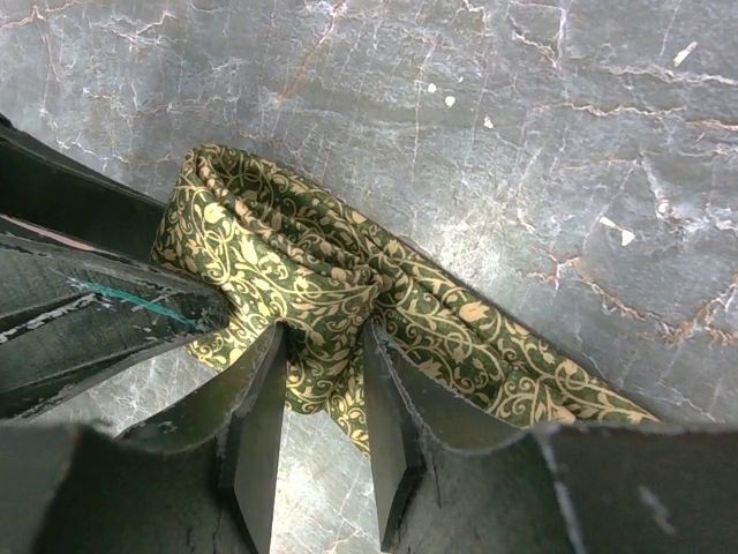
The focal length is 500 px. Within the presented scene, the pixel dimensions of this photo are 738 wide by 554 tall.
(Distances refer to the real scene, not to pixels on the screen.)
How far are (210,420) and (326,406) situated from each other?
0.279 feet

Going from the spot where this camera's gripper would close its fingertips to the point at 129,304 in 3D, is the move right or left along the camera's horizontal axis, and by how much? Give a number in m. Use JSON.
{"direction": "left", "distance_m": 0.050}

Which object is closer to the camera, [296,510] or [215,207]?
[215,207]

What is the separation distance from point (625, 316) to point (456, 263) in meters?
0.04

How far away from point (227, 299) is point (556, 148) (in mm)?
99

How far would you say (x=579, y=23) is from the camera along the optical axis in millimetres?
132

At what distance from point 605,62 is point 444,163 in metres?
0.05

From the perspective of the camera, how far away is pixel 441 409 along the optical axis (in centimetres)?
8.6

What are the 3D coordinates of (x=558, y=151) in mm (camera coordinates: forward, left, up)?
(135, -49, 33)

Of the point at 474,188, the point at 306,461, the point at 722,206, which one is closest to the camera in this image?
the point at 722,206

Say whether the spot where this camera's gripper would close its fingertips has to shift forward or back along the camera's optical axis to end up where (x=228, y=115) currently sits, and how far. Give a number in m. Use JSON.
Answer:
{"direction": "forward", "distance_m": 0.039}

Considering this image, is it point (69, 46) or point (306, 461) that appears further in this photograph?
point (69, 46)

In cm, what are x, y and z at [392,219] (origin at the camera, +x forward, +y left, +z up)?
(15.7, -0.7, 1.8)

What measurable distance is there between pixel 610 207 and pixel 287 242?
0.271 feet

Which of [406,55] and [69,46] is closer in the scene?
[406,55]

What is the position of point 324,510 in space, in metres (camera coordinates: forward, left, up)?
(0.172, 0.016, -0.081)

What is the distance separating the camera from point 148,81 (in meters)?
0.21

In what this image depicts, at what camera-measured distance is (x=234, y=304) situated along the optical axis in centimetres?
14.2

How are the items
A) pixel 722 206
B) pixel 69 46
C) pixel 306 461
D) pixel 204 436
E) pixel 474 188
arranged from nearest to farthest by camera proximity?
pixel 204 436 < pixel 722 206 < pixel 474 188 < pixel 306 461 < pixel 69 46

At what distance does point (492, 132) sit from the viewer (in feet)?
0.47

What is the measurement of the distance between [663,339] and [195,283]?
12.1 centimetres

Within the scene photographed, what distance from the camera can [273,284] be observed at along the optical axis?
13.3cm

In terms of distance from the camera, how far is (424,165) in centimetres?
15.2

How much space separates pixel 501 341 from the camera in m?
0.14

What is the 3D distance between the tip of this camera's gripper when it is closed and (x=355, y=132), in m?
0.07

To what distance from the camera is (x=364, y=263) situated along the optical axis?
0.486 feet

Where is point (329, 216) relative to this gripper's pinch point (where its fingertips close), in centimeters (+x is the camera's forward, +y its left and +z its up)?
(0.8, -0.1, 3.6)
